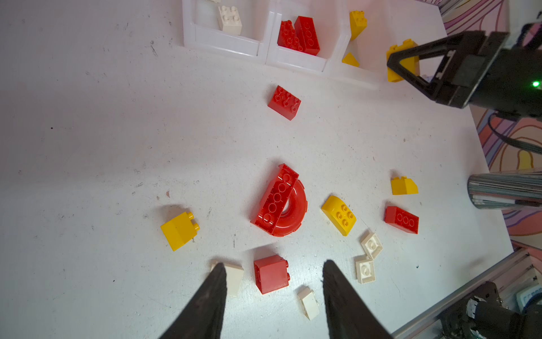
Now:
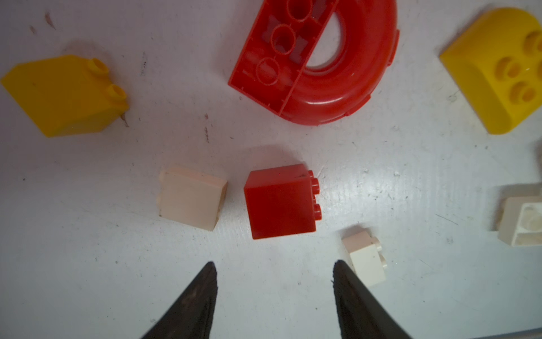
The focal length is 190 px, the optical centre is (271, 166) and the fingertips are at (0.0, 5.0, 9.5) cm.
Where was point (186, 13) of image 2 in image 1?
[231, 193]
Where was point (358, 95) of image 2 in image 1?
[297, 223]
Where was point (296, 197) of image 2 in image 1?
[279, 269]
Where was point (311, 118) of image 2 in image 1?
[280, 233]
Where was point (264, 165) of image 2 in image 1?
[260, 256]
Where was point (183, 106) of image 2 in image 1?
[224, 230]
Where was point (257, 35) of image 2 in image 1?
[264, 207]
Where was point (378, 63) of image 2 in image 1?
[302, 212]
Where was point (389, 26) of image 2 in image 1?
[304, 201]
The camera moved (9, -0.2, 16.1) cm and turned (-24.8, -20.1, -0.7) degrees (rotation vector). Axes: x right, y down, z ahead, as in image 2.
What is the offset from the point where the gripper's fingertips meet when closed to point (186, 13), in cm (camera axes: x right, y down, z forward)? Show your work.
Same point in image 1: (231, 193)
Lens distortion: small
With the camera's turn undone = (231, 193) rotated by (24.8, 20.1, 0.7) degrees = (299, 108)
Disparity in x = 299 - 186 = 113 px
Pixels from centre = 299 - 271 = 28 px
Depth = (focal length × move right - pixels from centre × move ahead) / disparity = (190 × 9 - 28 × 16.1) / 113 = (1710 - 450.8) / 113 = 1259.2 / 113 = 11.1 cm
Right of the camera ≈ -5.1 cm
Down from the camera ≈ -8.3 cm
From the fingertips = (right, down, depth) - fingertips = (-5.1, -8.3, 11.1) - (0.0, 5.0, 9.5) = (-5.1, -13.3, 1.6) cm
Would closing now pinch that exact spot? no
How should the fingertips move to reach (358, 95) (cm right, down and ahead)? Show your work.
Same point in image 1: (297, 223)
Lens distortion: small, but non-square pixels can throw off triangulation
Depth ≈ 11.2 cm
Right of the camera ≈ 5.1 cm
Down from the camera ≈ -3.9 cm
From the fingertips = (right, down, depth) - fingertips = (5.1, -3.9, 11.2) - (0.0, 5.0, 9.5) = (5.1, -8.9, 1.7) cm
Would closing now pinch that exact spot? no
